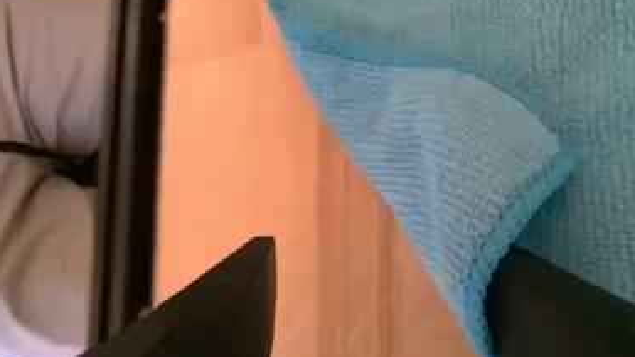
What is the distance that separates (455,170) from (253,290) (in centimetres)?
5.4

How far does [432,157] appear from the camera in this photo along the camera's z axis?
0.395 feet

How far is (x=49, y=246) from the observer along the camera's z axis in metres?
0.588

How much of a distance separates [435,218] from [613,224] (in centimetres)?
3.8

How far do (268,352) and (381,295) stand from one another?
6.0cm

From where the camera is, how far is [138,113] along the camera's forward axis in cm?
21.3

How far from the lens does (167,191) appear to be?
0.200 m

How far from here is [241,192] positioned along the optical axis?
0.179m

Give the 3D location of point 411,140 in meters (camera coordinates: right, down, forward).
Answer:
(0.022, -0.009, 0.128)

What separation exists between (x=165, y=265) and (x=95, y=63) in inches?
19.82

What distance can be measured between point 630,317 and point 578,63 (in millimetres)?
73

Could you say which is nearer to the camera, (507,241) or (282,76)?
(507,241)

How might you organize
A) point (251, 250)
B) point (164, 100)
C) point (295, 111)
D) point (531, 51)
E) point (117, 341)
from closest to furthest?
point (117, 341), point (251, 250), point (531, 51), point (295, 111), point (164, 100)

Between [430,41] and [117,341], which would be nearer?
[117,341]

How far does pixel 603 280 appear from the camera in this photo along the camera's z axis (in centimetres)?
11.3

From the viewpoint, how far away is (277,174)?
172 mm

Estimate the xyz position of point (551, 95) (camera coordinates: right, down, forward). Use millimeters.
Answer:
(55, -20, 125)

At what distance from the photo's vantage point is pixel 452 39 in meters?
0.142

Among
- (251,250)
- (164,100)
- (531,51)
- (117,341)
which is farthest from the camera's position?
(164,100)

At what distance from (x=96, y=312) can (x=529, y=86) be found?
0.556 ft

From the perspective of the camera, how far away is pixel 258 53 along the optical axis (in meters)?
0.183

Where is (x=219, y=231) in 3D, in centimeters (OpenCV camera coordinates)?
(-3.2, 1.8, 18.3)
